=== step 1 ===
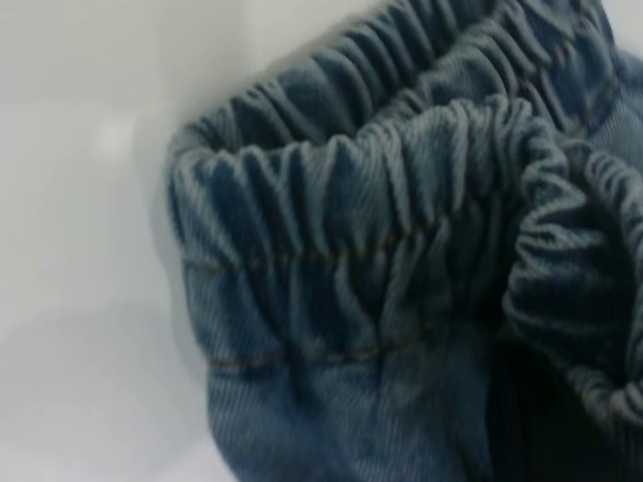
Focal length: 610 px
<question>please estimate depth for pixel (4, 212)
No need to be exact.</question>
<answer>10 centimeters.</answer>
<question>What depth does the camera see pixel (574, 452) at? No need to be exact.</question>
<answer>9 centimeters or so.</answer>
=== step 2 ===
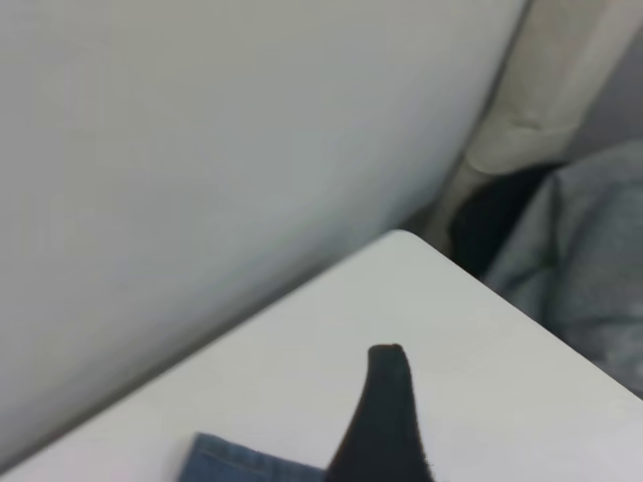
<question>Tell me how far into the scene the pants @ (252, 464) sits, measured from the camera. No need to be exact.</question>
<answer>It's roughly 52 centimeters from the lens.</answer>
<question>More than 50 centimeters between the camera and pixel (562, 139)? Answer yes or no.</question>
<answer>yes</answer>
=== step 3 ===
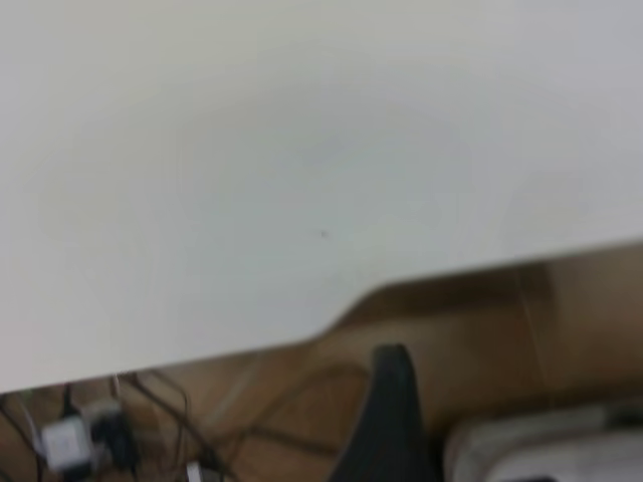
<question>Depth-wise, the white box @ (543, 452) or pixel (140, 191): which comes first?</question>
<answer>Pixel (140, 191), I think.</answer>
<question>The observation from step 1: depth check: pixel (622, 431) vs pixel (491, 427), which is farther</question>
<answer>The farther one is pixel (491, 427).</answer>
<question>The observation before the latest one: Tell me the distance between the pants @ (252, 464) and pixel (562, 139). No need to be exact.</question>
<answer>roughly 73 centimeters</answer>
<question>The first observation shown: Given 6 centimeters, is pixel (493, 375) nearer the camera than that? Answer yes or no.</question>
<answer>no</answer>
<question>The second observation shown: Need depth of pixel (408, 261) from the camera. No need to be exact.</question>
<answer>Pixel (408, 261) sits about 77 centimeters away.</answer>
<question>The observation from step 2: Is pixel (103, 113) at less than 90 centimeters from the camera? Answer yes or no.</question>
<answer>yes</answer>
